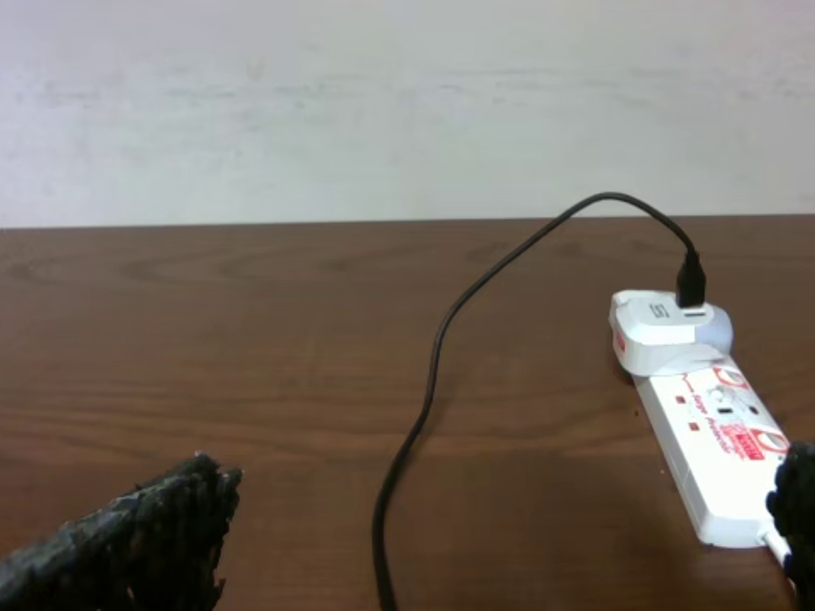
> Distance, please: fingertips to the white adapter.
0.242 m.
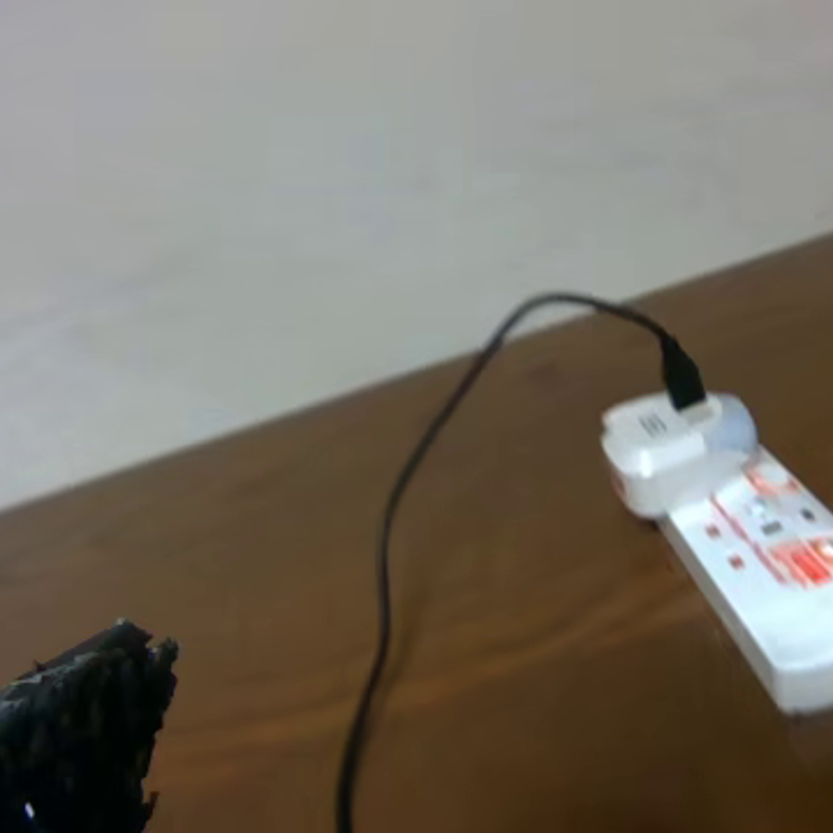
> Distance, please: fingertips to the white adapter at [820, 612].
0.220 m.
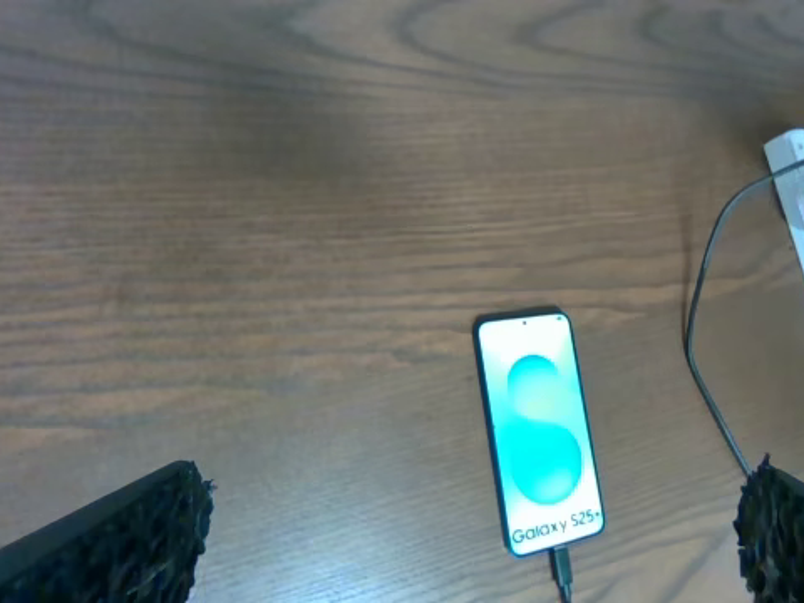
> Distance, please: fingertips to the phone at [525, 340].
0.290 m.
